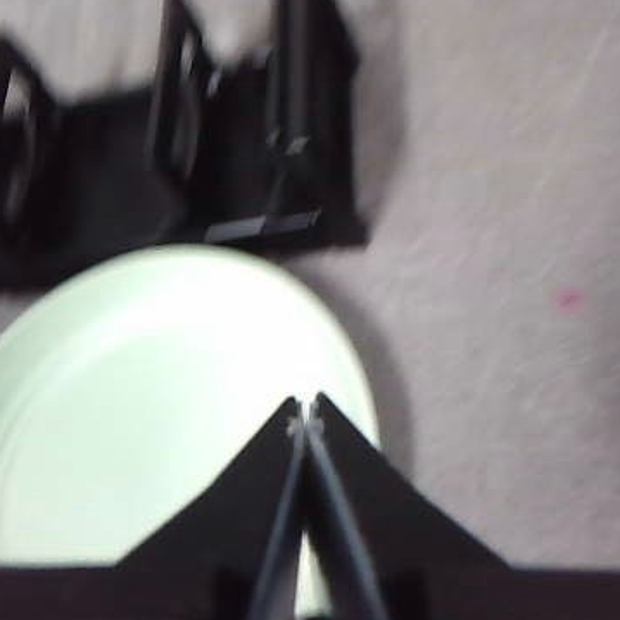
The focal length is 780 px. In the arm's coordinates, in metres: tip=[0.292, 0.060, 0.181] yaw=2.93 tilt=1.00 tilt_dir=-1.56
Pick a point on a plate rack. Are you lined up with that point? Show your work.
Plate rack: pixel (292, 78)
Going straight down, the gripper lands at: (457, 604)
Gap right in the image ~ -0.033 m
Gap up in the image ~ 0.176 m
Image right, in the arm's axes = (cos(yaw), sin(yaw)) = (cos(2.93), sin(2.93)) = (-0.978, 0.210)
Image up, in the arm's axes = (-sin(yaw), cos(yaw)) = (-0.210, -0.978)
Move = gap right * image right + gap up * image up = -0.033 * (-0.978, 0.210) + 0.176 * (-0.210, -0.978) = (-0.005, -0.179) m
New position = tip + move = (0.292, 0.060) + (-0.005, -0.179) = (0.287, -0.119) m
Length of the move = sqrt((-0.005)**2 + (-0.179)**2) = 0.179 m
Lined up (within 0.02 m)? 0.179 >= 0.02, so no
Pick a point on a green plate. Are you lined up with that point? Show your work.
Green plate: pixel (140, 406)
Going straight down, the gripper lands at: (457, 604)
Gap right in the image ~ -0.132 m
Gap up in the image ~ 0.088 m
Image right, in the arm's axes = (cos(yaw), sin(yaw)) = (cos(2.93), sin(2.93)) = (-0.978, 0.210)
Image up, in the arm's axes = (-sin(yaw), cos(yaw)) = (-0.210, -0.978)
Move = gap right * image right + gap up * image up = -0.132 * (-0.978, 0.210) + 0.088 * (-0.210, -0.978) = (0.111, -0.114) m
New position = tip + move = (0.292, 0.060) + (0.111, -0.114) = (0.403, -0.054) m
Length of the move = sqrt(0.111**2 + (-0.114)**2) = 0.159 m
Lined up (within 0.02 m)? 0.159 >= 0.02, so no
